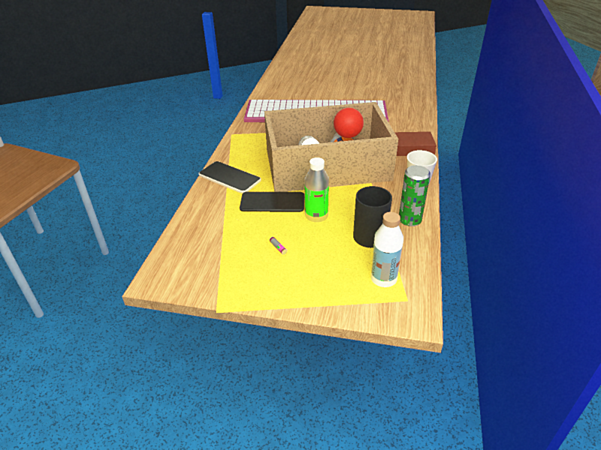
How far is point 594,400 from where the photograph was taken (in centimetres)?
159.1

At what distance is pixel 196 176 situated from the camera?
262.3 cm

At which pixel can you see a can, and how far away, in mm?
(414, 195), 1046 mm

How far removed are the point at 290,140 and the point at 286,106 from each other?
0.794 ft

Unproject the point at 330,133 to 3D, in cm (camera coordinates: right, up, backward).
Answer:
(8.1, 25.1, -134.5)

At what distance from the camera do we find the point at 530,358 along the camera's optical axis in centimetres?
114.3

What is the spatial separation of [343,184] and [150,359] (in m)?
0.998

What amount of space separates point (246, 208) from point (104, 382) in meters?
0.944

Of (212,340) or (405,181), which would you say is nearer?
(405,181)

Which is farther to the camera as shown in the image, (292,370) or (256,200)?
(292,370)

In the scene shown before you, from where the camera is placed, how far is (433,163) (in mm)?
1144

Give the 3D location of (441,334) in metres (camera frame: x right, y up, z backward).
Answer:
(0.250, -0.194, -0.877)

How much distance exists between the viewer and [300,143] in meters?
1.227

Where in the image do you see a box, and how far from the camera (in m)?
(415,142), 1.324 m

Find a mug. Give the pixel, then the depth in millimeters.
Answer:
(369, 214), 996 millimeters

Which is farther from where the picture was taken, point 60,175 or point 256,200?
point 60,175

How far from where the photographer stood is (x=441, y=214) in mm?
2344

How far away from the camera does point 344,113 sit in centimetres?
122.0

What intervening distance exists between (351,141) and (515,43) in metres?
0.890

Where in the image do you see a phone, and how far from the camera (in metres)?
(272, 202), 1.170 metres

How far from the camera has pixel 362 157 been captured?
3.890 feet
